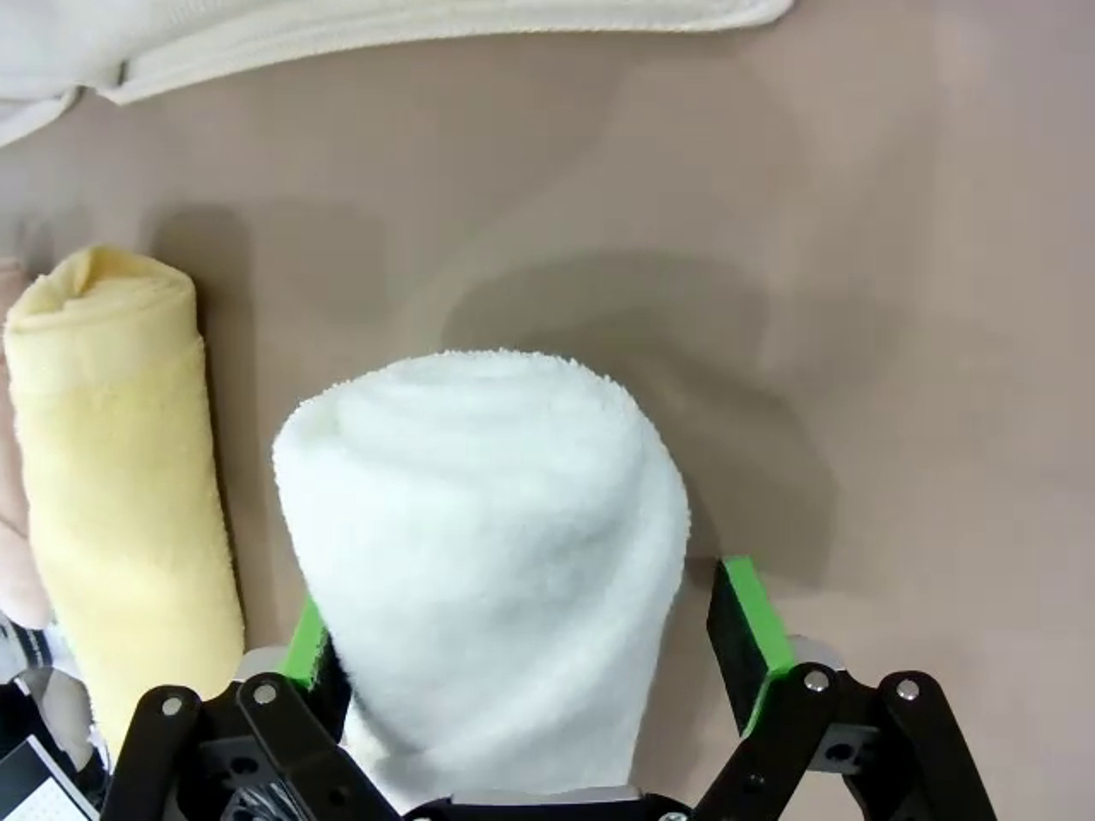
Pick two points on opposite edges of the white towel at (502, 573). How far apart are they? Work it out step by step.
True span ≈ 6.9 cm
Edges: (321, 609), (689, 538)
Span in the image = √((689 - 321)² + (609 - 538)²) = 375 px
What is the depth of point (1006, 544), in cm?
12.4
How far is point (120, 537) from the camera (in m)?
0.18
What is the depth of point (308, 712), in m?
0.09
